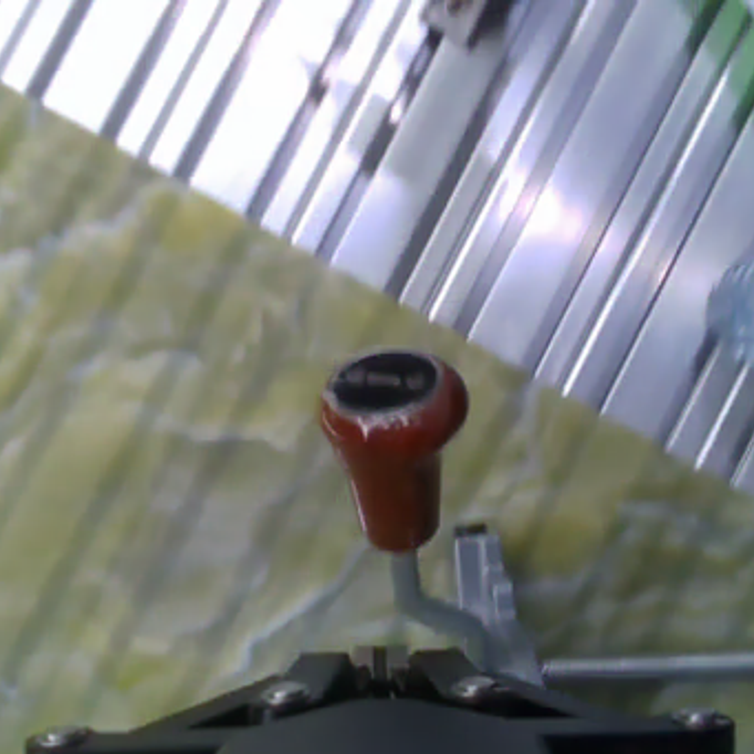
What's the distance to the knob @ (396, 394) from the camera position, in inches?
Depth: 11.8 in.
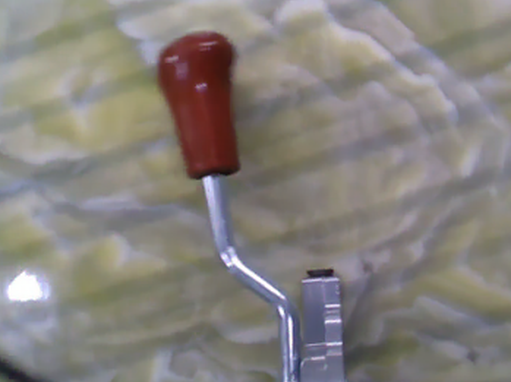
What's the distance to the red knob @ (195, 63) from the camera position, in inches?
Depth: 13.5 in.
